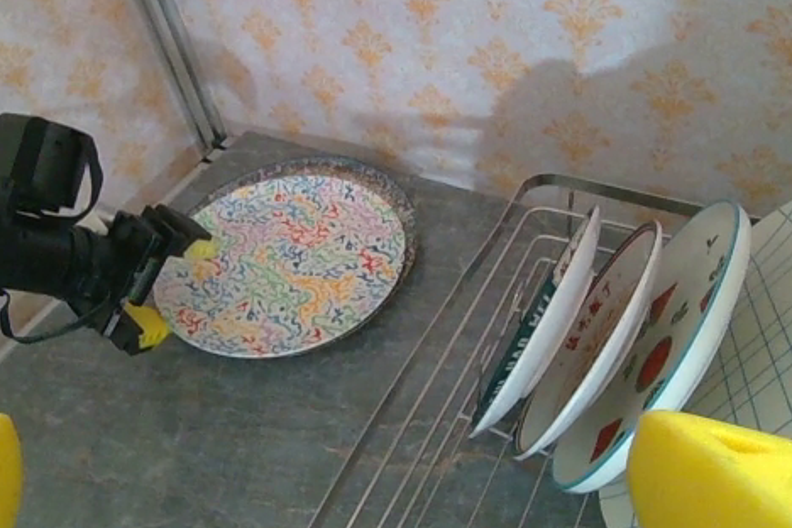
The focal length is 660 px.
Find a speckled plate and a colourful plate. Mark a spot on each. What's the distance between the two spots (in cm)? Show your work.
Speckled plate: pixel (312, 234), depth ≈ 68.1 cm
Colourful plate: pixel (704, 261), depth ≈ 41.6 cm
Difference in the image plane ≈ 25.2 cm
Depth difference = 68.1 − 41.6 = 26.5 cm
Straight-line distance = √(difference in the image plane² + depth difference²) = √(25.2² + 26.5²) = 36.6 cm
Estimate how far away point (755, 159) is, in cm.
50.3
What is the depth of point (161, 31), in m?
0.81
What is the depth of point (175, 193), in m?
0.86
